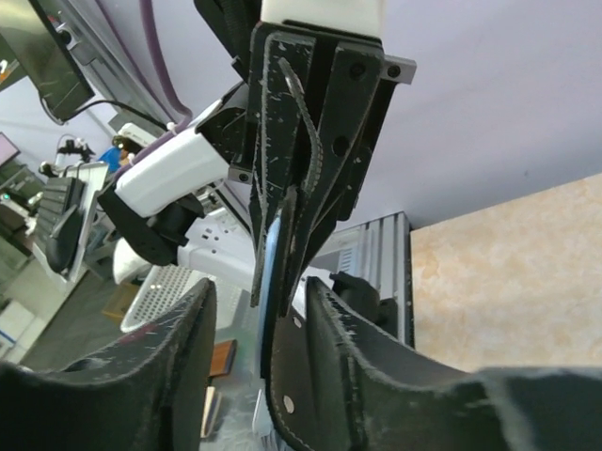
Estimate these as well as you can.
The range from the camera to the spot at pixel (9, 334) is 3676mm.
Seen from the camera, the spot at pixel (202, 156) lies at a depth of 370mm.
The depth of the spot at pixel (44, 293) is 4164mm.
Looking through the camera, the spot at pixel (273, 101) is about 186mm away.
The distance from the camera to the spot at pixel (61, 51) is 520mm.
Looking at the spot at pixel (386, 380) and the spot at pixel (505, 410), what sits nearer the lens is the spot at pixel (505, 410).
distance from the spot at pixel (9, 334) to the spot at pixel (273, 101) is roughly 4599mm
